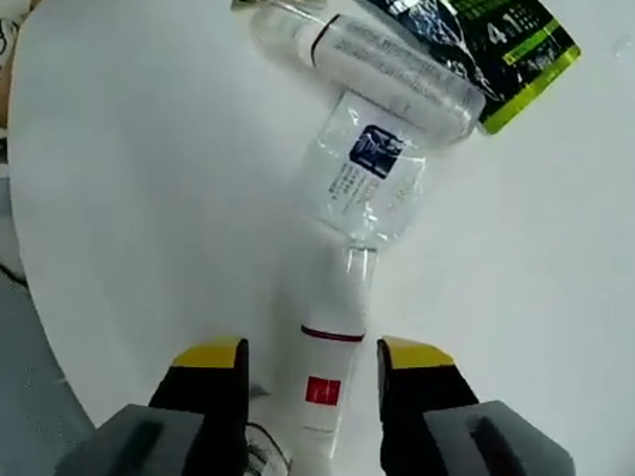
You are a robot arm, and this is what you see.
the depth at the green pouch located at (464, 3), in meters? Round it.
About 0.13 m.

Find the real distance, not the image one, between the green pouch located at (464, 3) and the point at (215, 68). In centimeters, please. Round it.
About 16 cm.

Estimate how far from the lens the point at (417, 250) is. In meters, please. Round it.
About 0.15 m.

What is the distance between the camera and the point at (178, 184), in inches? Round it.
About 6 in.

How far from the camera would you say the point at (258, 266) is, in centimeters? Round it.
About 16 cm.

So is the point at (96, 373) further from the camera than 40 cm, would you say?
No.

